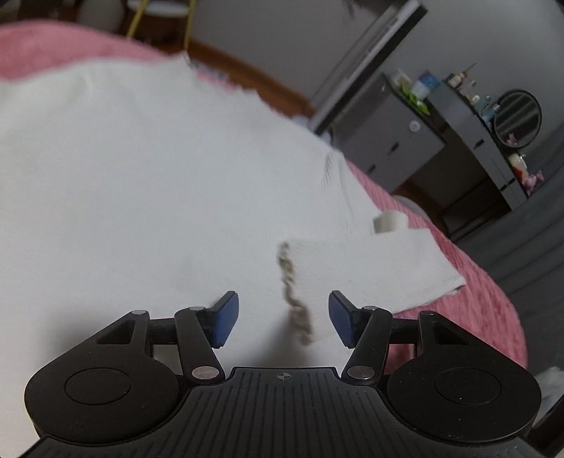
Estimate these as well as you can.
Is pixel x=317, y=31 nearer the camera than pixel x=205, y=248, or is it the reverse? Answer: Pixel x=205, y=248.
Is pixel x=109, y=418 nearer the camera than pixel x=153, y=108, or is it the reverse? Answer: Pixel x=109, y=418.
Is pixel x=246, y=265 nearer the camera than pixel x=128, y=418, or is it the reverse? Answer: Pixel x=128, y=418.
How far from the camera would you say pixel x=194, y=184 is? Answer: 18.4 cm.
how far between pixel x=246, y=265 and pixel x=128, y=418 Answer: 13.9 cm.
